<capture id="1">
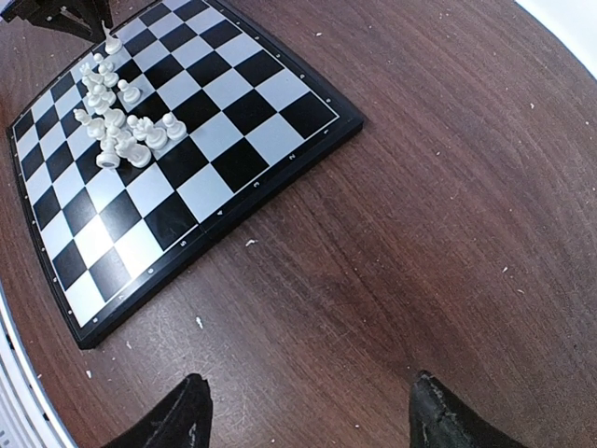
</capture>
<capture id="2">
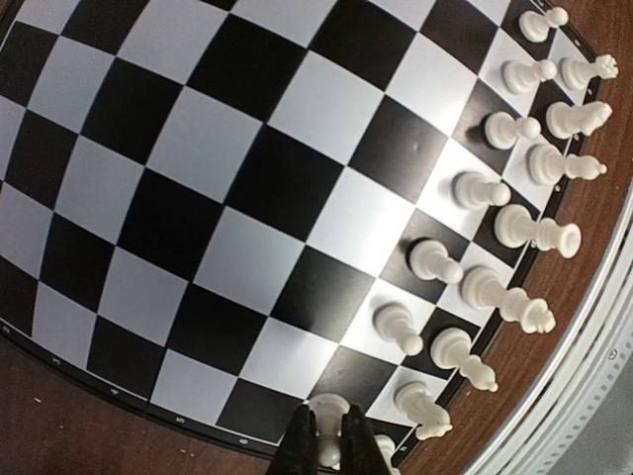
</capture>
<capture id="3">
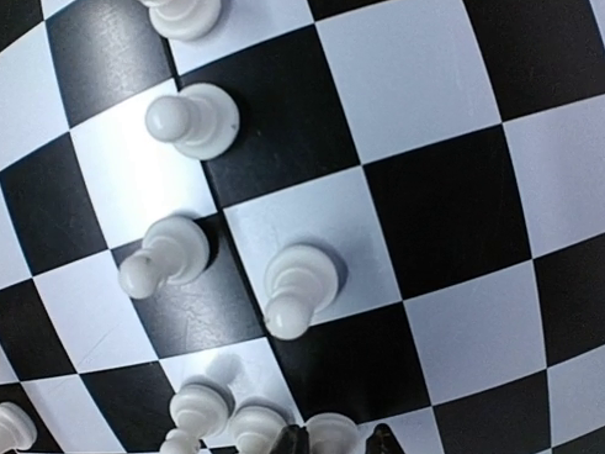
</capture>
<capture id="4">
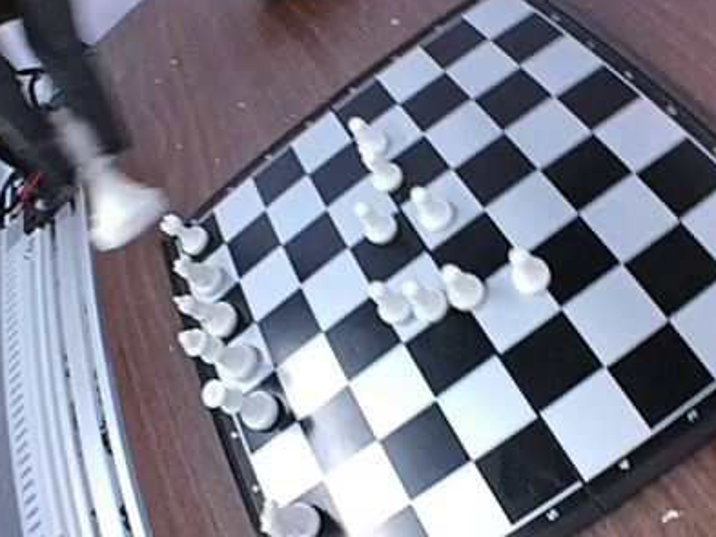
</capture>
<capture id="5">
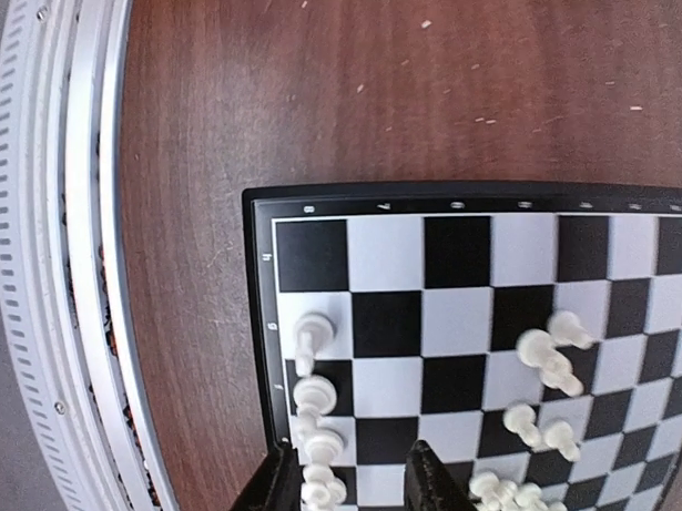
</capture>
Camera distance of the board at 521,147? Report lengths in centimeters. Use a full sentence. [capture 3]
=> The camera's distance to the board at 521,147 comes out to 8.0 centimetres.
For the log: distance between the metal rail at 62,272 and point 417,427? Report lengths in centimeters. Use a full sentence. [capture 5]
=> The 3D distance between the metal rail at 62,272 and point 417,427 comes to 22.7 centimetres.
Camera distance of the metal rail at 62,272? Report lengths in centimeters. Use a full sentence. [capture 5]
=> From where the picture was taken, the metal rail at 62,272 is about 19.3 centimetres away.
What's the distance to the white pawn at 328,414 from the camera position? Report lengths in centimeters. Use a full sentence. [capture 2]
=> The estimated depth of the white pawn at 328,414 from the camera is 9.1 centimetres.
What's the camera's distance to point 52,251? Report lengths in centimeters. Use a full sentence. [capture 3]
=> The camera depth at point 52,251 is 10.0 centimetres.
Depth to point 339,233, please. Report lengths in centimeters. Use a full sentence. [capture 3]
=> Seen from the camera, point 339,233 lies at a depth of 8.9 centimetres.
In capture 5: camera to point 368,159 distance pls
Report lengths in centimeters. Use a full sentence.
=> Point 368,159 is at a depth of 17.0 centimetres.
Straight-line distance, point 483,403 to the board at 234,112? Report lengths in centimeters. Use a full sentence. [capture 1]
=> The 3D distance between point 483,403 and the board at 234,112 comes to 29.6 centimetres.
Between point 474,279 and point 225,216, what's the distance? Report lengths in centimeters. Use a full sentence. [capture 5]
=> As the crow flies, point 474,279 to point 225,216 is 12.1 centimetres.
